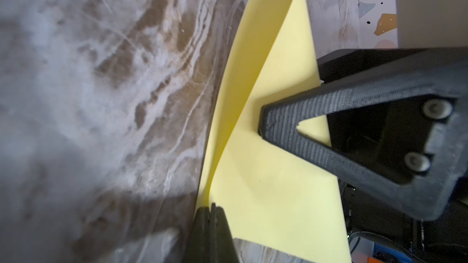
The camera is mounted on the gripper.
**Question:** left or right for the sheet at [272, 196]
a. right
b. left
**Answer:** a

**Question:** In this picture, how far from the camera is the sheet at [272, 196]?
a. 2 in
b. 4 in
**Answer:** b

